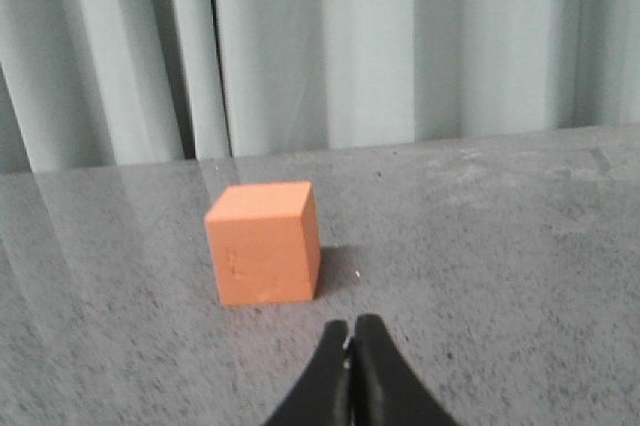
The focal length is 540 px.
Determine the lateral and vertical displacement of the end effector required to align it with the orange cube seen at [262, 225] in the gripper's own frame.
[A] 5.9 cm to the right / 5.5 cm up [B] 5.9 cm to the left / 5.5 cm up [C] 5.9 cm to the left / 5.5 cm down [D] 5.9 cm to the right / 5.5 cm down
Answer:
C
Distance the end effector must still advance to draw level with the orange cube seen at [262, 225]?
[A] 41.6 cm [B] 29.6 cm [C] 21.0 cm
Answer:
C
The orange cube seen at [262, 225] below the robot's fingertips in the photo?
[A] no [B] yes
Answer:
A
